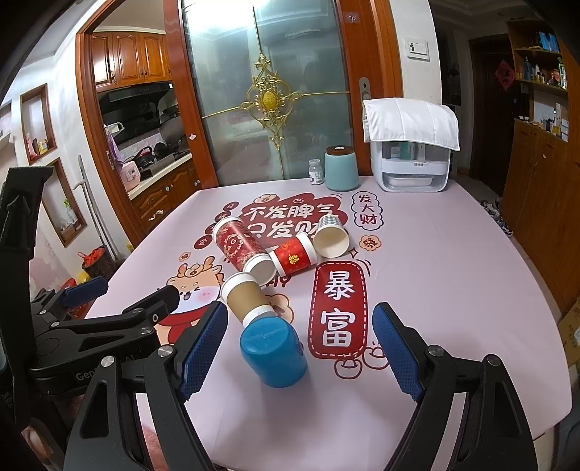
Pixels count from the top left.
Would the blue plastic cup at (x=273, y=353) take up less of the picture if it were relocated to the small white bottle at (x=316, y=172)'s position? Answer in JSON. -> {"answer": "yes"}
Suppose a sound pulse were emitted from the camera. Which would it hit later, the brown paper cup at (x=246, y=299) or the teal canister? Answer in JSON. -> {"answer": "the teal canister"}
From the camera's view, does putting your hand on the left side of the checked cup at (x=330, y=235) and pushing move the checked cup at (x=330, y=235) toward the tall red patterned cup at (x=239, y=246)? Answer in JSON. -> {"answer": "no"}
If a divider were set up midway between the teal canister and the tall red patterned cup at (x=239, y=246), which compartment would the teal canister end up in, from the camera's view: right or left? Answer in JSON. -> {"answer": "right"}
If I poke the cloth at (x=411, y=124) on its left side, will it slide toward the centre of the photo? Answer in JSON. -> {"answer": "no"}
